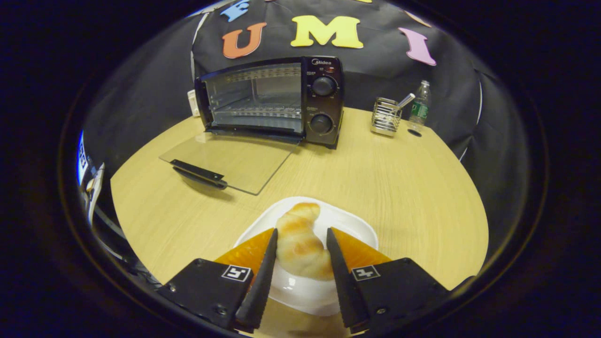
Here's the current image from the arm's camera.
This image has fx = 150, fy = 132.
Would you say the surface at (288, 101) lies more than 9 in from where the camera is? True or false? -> True
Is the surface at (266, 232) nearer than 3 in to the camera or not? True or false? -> False
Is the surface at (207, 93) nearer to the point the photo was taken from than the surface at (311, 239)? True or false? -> False
